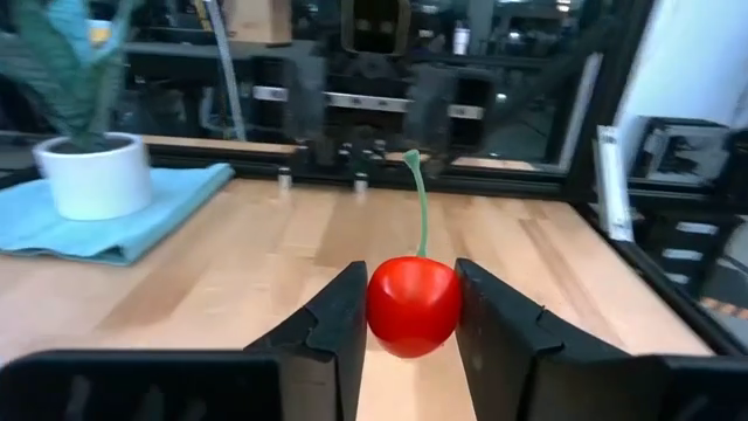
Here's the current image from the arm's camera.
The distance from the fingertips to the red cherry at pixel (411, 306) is 19 mm.
